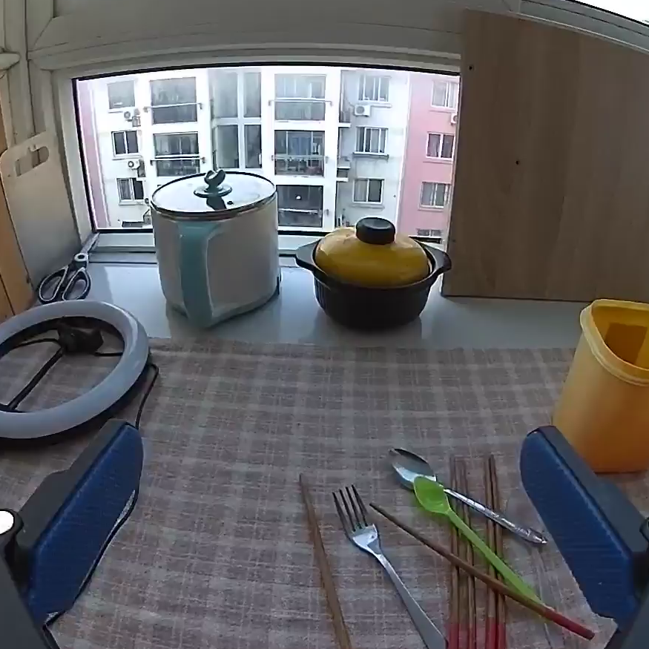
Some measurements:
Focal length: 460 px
Roughly how long would you say the yellow lid seen at (368, 255) is?
0.141 meters
If you measured straight from the metal fork seen at (351, 513) to the yellow lid seen at (368, 255) with a ruler, what would you get?
0.306 meters
Does the metal fork or the yellow lid seen at (368, 255) sit farther from the camera?
the yellow lid
